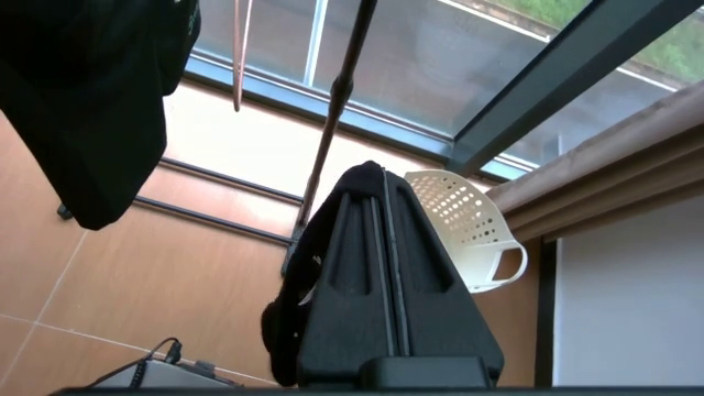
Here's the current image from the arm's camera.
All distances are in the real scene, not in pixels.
1. Tell me how far it is between the spot at (451,193) and the spot at (307,117). Use a full sentence.
The spot at (451,193) and the spot at (307,117) sit about 2.1 feet from each other.
2. Tell me how far it is between the spot at (455,200) and the spot at (683,57). Use a full sentence.
The spot at (455,200) and the spot at (683,57) sit about 2.2 feet from each other.
3. Tell me how far it is between the spot at (524,177) and the spot at (263,245). Use a full sentence.
The spot at (524,177) and the spot at (263,245) sit about 3.0 feet from each other.
